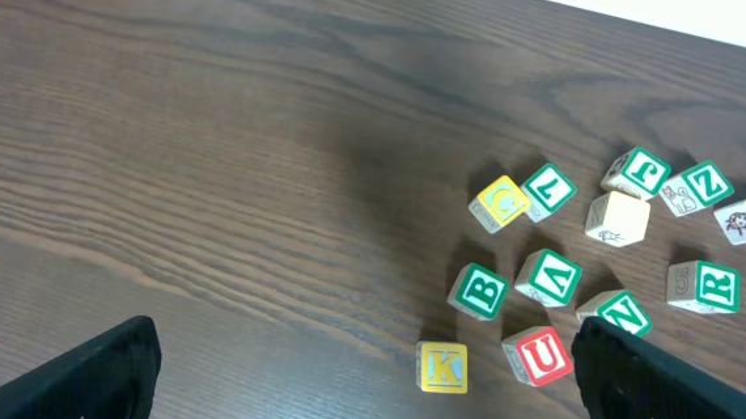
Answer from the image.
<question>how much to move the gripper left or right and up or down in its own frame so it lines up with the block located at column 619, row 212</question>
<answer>right: 0.188m, down: 0.077m</answer>
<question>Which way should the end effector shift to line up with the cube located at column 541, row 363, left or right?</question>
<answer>right</answer>
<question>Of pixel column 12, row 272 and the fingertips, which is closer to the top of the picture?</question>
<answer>pixel column 12, row 272</answer>
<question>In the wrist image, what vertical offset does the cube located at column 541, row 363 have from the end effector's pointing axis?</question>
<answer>down: 0.153m</answer>
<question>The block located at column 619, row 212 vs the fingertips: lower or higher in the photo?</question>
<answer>higher</answer>
